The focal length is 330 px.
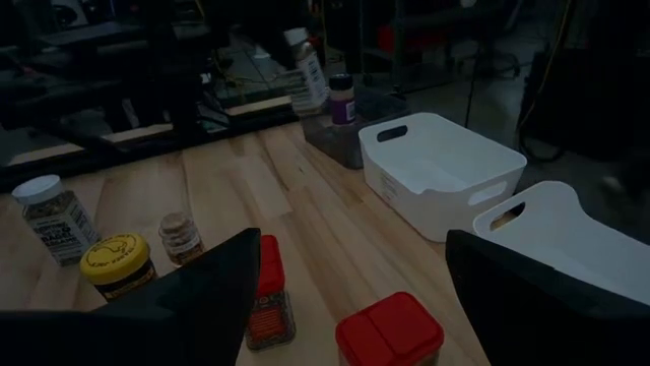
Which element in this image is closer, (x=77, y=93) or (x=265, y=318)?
(x=265, y=318)

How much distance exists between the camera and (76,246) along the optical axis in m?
0.40

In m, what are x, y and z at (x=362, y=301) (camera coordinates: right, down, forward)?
(0.035, 0.118, 0.336)

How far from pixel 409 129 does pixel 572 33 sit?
8.398ft

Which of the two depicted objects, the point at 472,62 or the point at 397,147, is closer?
the point at 397,147

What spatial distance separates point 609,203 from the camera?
5.482ft

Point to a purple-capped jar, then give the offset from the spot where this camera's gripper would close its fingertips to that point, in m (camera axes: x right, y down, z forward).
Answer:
(341, 100), offset (0.016, -0.179, 0.518)

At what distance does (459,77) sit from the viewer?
11.322 ft

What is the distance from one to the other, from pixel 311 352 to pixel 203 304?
0.852ft

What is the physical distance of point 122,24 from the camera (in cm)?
104.3

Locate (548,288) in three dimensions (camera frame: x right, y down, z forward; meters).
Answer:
(0.045, 0.021, 0.066)

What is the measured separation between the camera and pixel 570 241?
34.9 cm

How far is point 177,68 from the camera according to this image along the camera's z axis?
592mm

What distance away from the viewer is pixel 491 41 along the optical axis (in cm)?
334.7

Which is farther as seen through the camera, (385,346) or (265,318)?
(265,318)

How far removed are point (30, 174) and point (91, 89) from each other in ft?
1.30

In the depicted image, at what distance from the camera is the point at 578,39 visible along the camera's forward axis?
2315mm

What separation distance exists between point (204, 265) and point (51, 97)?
1.05 metres
